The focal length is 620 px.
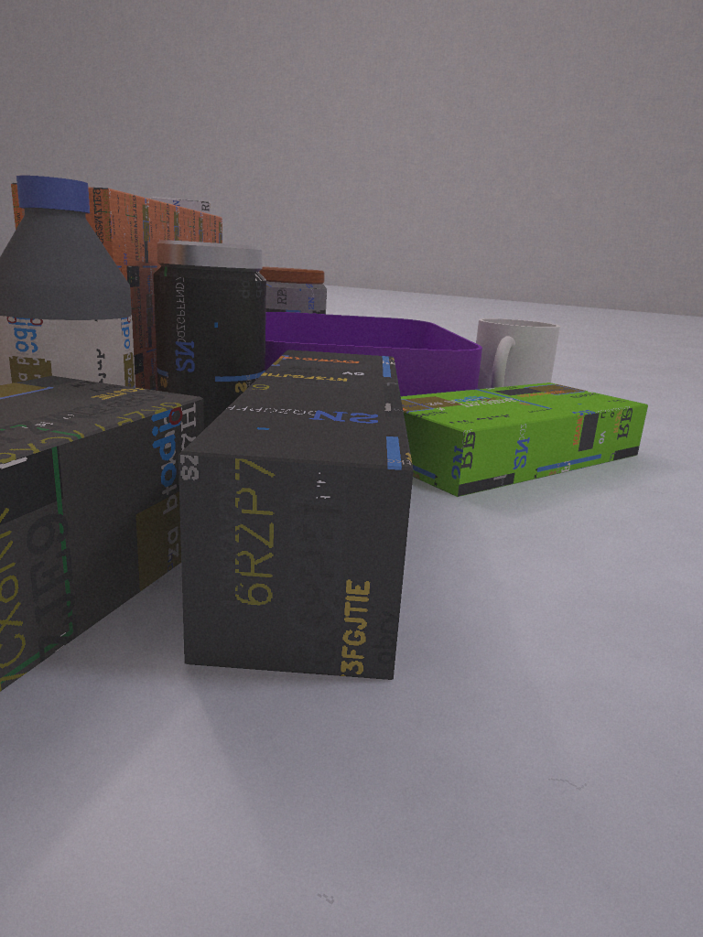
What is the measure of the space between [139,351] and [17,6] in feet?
15.565

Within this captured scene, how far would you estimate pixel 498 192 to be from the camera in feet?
8.753

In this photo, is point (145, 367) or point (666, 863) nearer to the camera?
point (666, 863)

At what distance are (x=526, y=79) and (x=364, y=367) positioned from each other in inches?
108.30

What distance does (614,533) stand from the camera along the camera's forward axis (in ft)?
1.018

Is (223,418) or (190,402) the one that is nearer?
(223,418)

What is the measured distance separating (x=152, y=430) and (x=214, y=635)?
78 millimetres

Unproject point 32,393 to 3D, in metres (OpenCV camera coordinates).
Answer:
(-0.121, -0.028, 0.236)

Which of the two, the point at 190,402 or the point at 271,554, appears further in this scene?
the point at 190,402

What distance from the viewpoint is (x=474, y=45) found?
2.572 m

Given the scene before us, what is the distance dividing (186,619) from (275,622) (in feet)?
0.089

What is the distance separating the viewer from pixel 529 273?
8.810 feet

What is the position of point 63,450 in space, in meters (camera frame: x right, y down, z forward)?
(-0.085, -0.005, 0.182)

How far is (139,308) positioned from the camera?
394 millimetres

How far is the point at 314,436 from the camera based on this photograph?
0.192m

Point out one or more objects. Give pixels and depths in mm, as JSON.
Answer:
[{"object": "box", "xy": [516, 434], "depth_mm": 360}]

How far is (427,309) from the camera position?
1.845 m

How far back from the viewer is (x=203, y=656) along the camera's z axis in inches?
7.47
